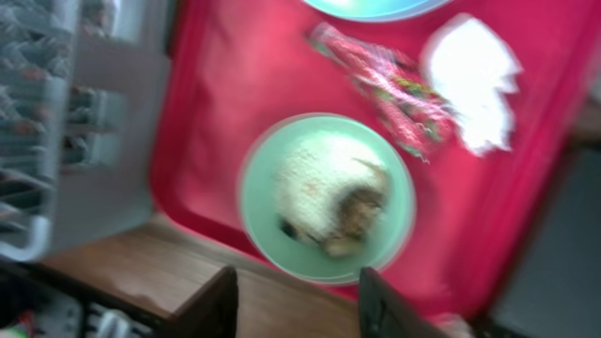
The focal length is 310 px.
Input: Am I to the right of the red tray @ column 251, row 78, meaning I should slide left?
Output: Yes.
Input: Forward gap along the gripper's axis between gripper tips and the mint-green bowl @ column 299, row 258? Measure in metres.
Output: About 0.119 metres.
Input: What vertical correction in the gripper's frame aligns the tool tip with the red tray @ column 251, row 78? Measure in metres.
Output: Up: 0.033 metres.
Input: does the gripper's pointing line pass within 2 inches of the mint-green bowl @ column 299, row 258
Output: No.
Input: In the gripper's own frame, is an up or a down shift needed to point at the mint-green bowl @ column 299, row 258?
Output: Down.
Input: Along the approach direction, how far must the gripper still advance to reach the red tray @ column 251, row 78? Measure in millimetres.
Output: About 197 millimetres.
